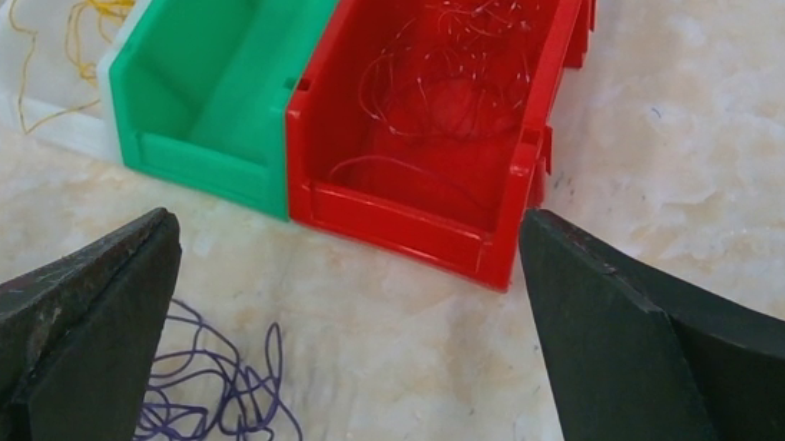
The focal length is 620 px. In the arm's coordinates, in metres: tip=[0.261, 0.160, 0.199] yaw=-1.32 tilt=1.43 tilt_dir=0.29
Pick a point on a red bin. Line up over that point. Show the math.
Red bin: pixel (348, 231)
Where the gripper would land: (468, 368)
Error right in the picture ≈ -0.049 m
Error up in the picture ≈ 0.062 m
Picture right, in the arm's axes = (cos(yaw), sin(yaw)) = (cos(-1.32), sin(-1.32)) = (0.248, -0.969)
Picture up, in the arm's axes = (-sin(yaw), cos(yaw)) = (0.969, 0.248)
Move = error right × picture right + error up × picture up = -0.049 × (0.248, -0.969) + 0.062 × (0.969, 0.248) = (0.048, 0.063) m
Goal = tip + move = (0.261, 0.160) + (0.048, 0.063) = (0.309, 0.223) m
Length of the move = √(0.048² + 0.063²) = 0.079 m
Lined up already (within 0.02 m)? 0.079 ≥ 0.02, so no
